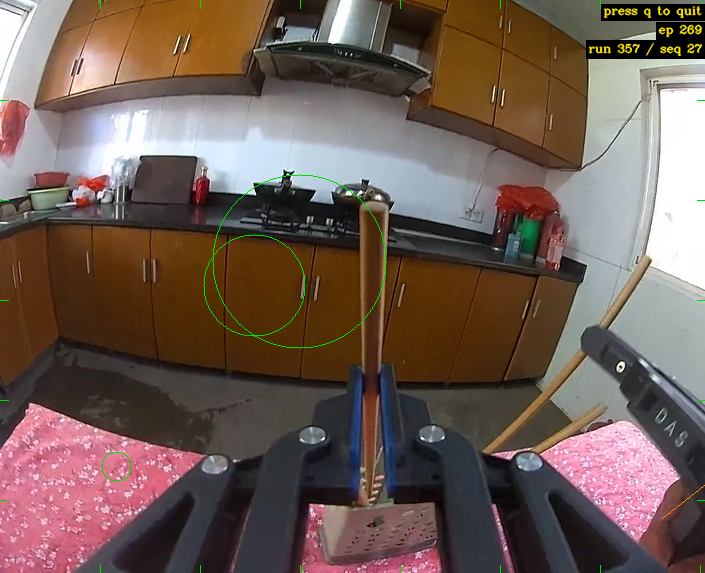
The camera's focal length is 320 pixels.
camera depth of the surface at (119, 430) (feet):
3
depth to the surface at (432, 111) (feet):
5
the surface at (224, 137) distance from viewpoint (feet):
5
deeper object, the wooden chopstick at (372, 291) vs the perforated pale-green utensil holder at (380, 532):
perforated pale-green utensil holder
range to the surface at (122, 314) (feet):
4
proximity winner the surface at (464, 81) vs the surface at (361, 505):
surface at (361, 505)
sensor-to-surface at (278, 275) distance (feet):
4
